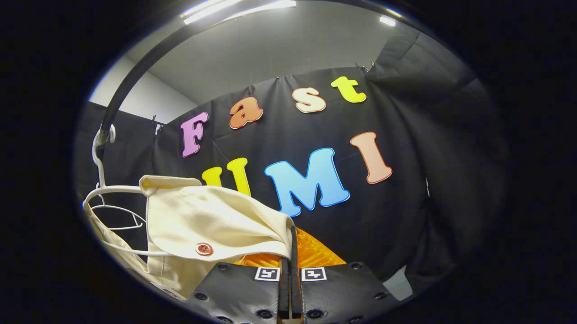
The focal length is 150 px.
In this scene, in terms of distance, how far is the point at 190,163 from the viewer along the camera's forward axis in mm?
732

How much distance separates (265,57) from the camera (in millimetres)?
1450

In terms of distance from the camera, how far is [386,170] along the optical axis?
0.649 m

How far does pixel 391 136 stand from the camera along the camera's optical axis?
68.3 centimetres

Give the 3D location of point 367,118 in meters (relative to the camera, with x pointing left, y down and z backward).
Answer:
(-0.465, -0.321, -0.725)

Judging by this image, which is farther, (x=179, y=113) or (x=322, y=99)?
(x=179, y=113)

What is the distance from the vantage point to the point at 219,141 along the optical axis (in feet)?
2.488

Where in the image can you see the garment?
[216,220]

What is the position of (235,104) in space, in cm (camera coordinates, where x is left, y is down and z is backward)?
(34.9, -45.2, -81.7)

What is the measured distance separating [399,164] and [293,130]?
2.101 ft

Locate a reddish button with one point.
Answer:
(203,249)

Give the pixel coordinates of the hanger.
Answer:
(107, 189)

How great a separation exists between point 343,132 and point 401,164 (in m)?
0.406

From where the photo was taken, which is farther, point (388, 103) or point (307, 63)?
point (307, 63)

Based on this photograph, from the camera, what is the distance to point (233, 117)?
2.591 ft

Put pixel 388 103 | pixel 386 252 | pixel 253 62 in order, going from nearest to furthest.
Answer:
pixel 386 252, pixel 388 103, pixel 253 62

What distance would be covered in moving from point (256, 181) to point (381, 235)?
0.761 m

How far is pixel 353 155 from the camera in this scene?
682mm

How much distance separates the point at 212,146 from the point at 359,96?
3.235 feet

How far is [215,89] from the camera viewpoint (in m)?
1.821
